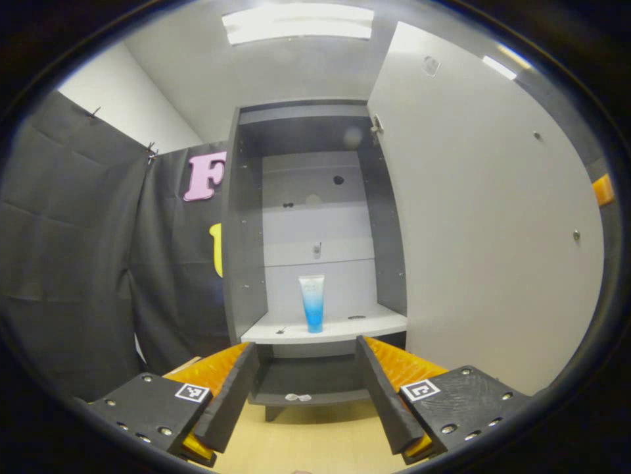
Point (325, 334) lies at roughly fifteen inches from the camera.
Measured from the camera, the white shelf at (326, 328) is seventeen inches away.
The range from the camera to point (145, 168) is thirty-eight inches.
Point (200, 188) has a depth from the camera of thirty-nine inches.
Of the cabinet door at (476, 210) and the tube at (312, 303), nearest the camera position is the cabinet door.
